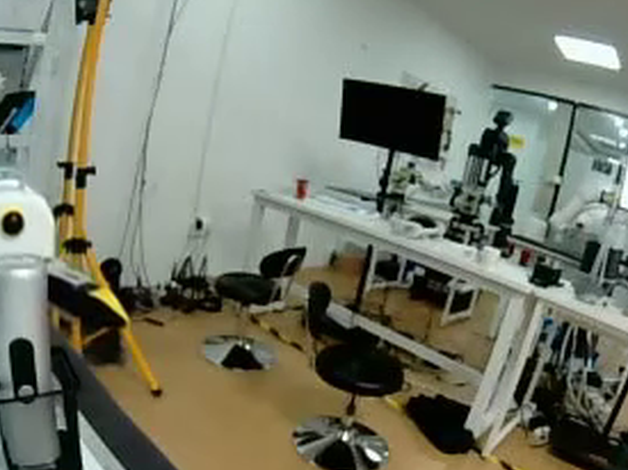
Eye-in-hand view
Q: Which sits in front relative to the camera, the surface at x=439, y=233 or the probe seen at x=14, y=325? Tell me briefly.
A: That would be the probe seen at x=14, y=325.
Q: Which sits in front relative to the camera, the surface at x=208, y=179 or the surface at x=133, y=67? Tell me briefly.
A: That would be the surface at x=133, y=67.
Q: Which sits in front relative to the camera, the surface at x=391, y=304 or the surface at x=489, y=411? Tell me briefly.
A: That would be the surface at x=489, y=411.
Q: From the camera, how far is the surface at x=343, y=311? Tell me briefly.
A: That's 9.3 feet.
